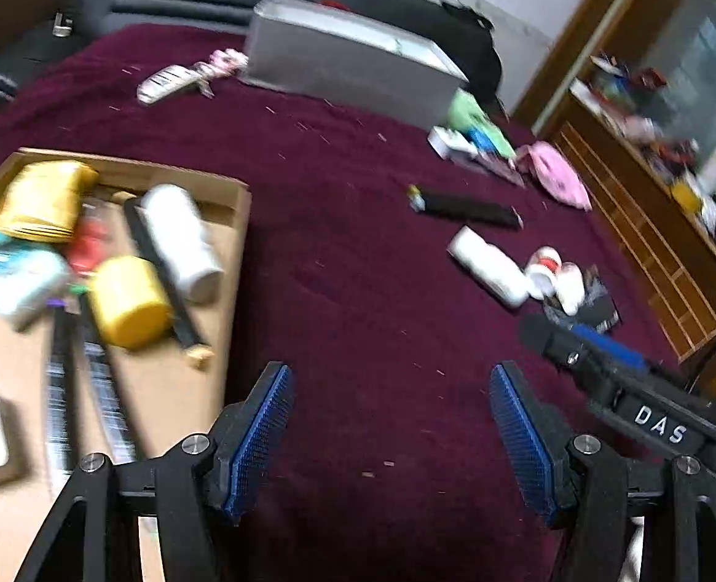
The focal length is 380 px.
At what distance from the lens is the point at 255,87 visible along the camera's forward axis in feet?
1.352

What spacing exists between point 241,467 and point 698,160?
140.3cm

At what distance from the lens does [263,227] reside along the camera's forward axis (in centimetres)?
27.8

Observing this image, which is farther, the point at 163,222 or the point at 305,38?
the point at 305,38

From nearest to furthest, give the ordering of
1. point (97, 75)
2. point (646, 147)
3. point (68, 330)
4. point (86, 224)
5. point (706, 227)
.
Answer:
point (68, 330) → point (86, 224) → point (97, 75) → point (706, 227) → point (646, 147)

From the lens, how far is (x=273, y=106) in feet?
1.304

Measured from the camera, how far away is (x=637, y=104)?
0.953 meters

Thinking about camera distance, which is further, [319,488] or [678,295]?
[678,295]

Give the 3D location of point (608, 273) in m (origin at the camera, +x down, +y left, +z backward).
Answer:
(-0.022, -0.349, -0.443)

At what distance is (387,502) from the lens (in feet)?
0.600

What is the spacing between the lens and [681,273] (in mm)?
739

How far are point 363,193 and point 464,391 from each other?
20.3 centimetres

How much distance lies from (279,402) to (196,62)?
1.613 feet

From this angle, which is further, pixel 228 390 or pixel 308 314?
pixel 308 314

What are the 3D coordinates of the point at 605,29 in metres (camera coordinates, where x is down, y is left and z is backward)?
(-1.044, -0.967, -0.986)

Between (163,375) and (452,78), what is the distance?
46.0cm

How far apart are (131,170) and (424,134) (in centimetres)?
38.6

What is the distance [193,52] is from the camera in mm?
424

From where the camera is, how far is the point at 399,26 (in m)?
1.190

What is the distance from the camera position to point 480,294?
0.317m

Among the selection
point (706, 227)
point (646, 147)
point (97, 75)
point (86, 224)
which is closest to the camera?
point (86, 224)

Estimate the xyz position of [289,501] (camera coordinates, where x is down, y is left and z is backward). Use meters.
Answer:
(0.106, 0.036, -0.167)

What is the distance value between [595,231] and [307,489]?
0.549m
